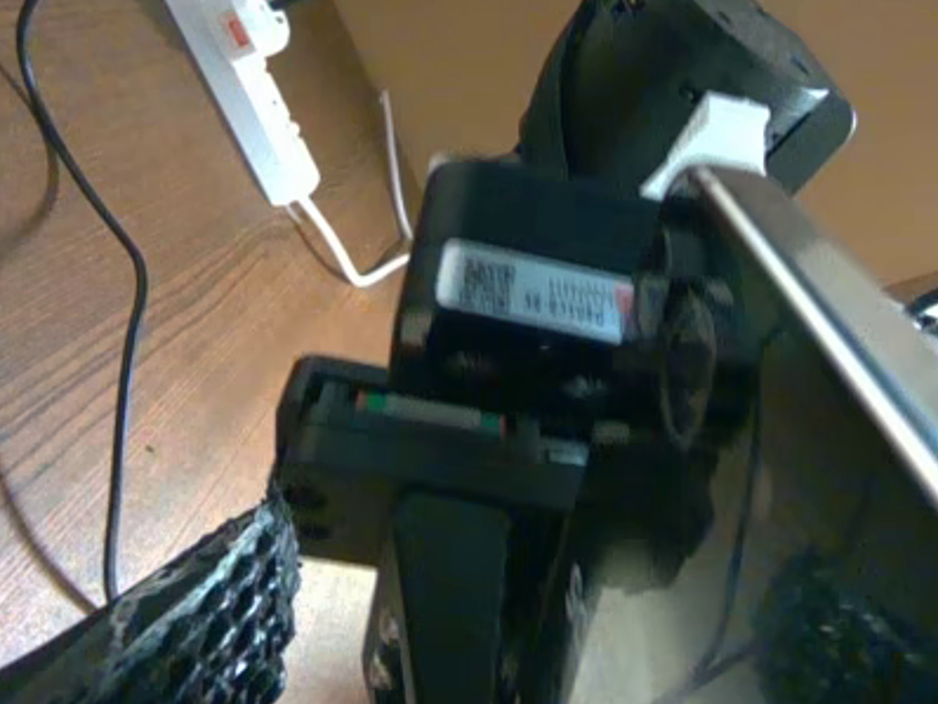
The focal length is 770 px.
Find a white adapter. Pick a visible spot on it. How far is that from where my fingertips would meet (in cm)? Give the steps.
Where the fingertips would meet: pixel (530, 557), depth ≈ 9.5 cm
White adapter: pixel (236, 29), depth ≈ 51.2 cm
Ahead = object depth - fingertip depth = 51.2 - 9.5 = 41.7 cm
Right of the fingertips ≈ -20.1 cm
Down from the fingertips ≈ -20.7 cm
Total distance = √(ahead² + right² + down²) = √(41.7² + (-20.1)² + (-20.7)²) = 50.7 cm
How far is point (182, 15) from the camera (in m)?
0.521
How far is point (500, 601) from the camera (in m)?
0.127
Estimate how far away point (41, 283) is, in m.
0.332
